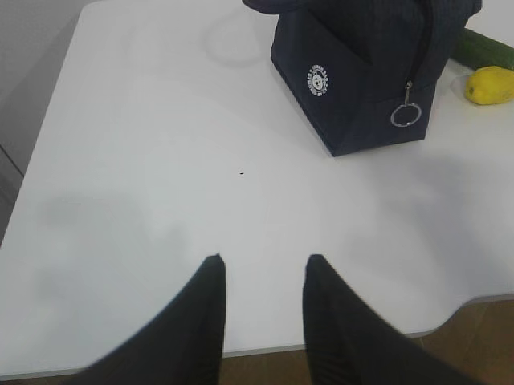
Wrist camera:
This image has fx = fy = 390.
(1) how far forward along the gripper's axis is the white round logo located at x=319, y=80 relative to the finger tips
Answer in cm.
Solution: roughly 36.0cm
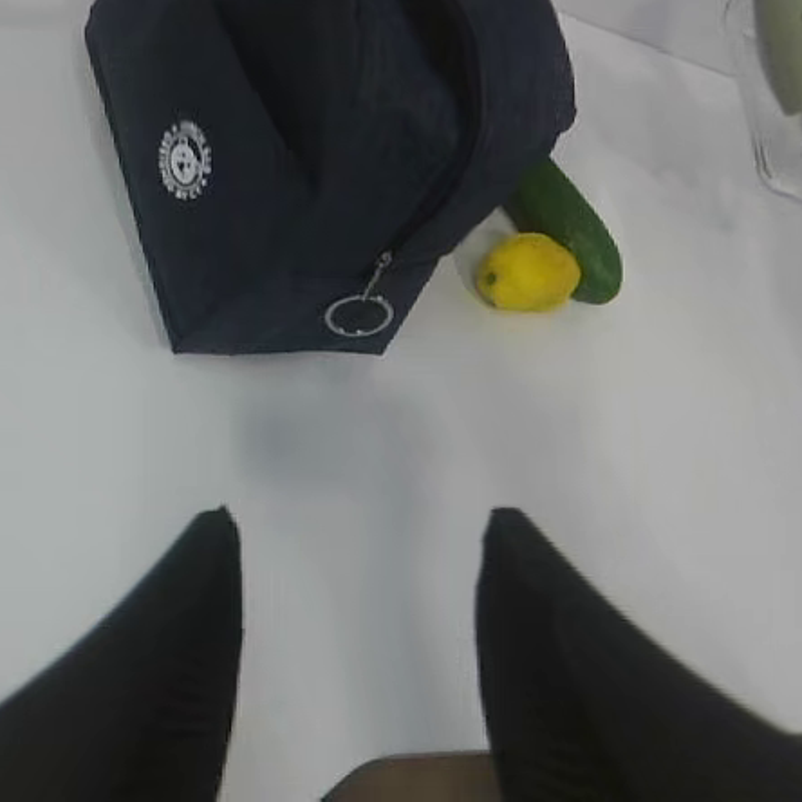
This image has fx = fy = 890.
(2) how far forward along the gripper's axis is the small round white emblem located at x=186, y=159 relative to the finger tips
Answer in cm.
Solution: roughly 30.0cm
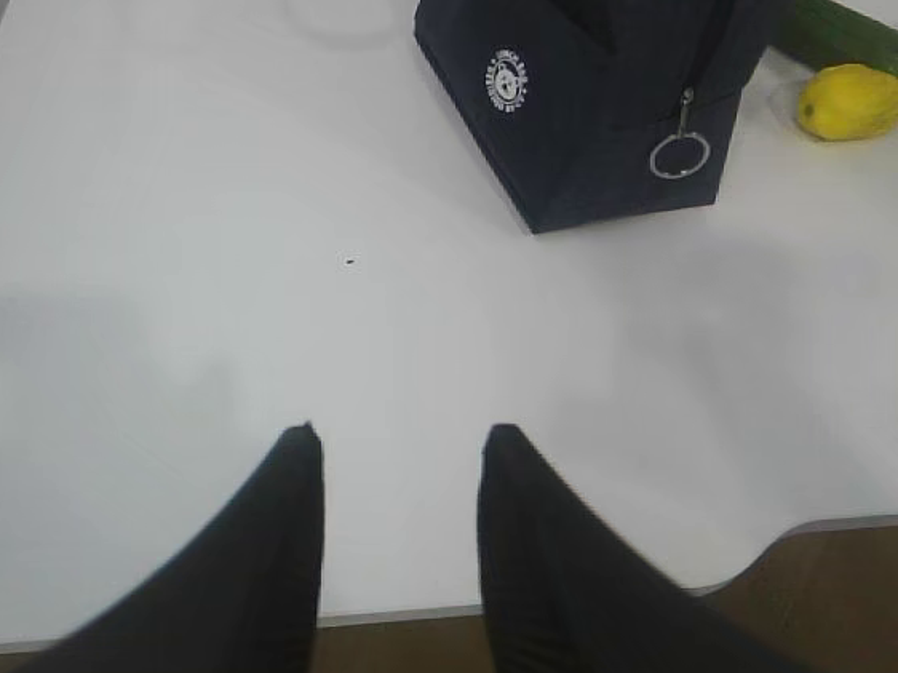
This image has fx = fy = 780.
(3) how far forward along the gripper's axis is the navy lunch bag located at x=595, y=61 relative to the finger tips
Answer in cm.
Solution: roughly 29.1cm
